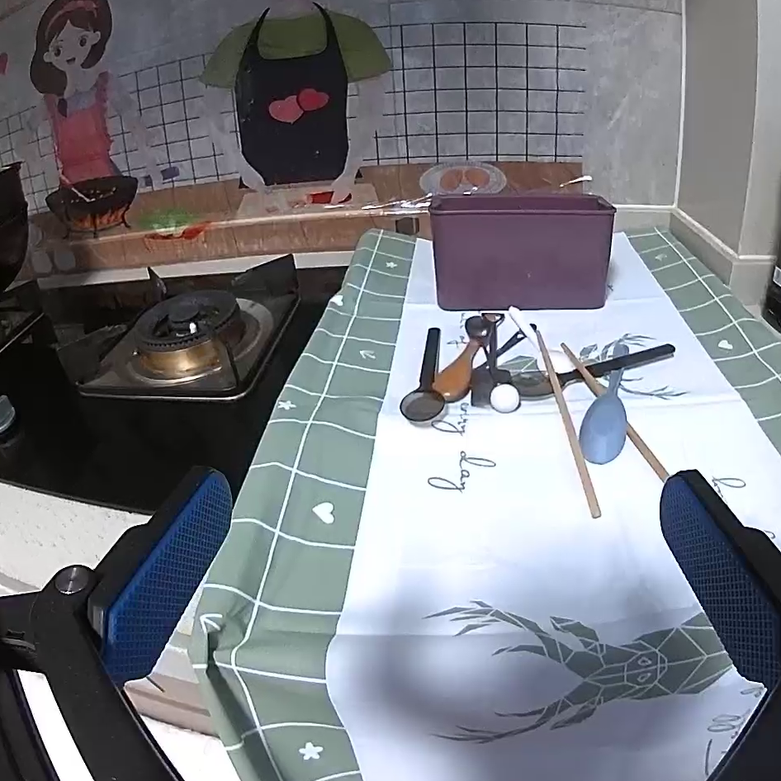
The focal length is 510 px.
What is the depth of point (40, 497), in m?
0.289
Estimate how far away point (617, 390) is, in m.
0.409
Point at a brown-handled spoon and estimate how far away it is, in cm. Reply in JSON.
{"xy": [455, 374], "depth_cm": 42.2}
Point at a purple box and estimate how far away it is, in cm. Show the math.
Pixel: (523, 252)
Endpoints: (433, 250), (611, 250)
Apparent size = 611 - 433 = 178 px
Actual size ≈ 18.4 cm
Depth = focal length × actual size / apparent size = 510 × 18.4 / 178 = 52.7 cm
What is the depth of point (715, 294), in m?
0.516
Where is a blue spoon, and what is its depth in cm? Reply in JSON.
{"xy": [605, 423], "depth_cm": 35.0}
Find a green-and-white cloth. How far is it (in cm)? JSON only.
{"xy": [294, 423], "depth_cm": 35.3}
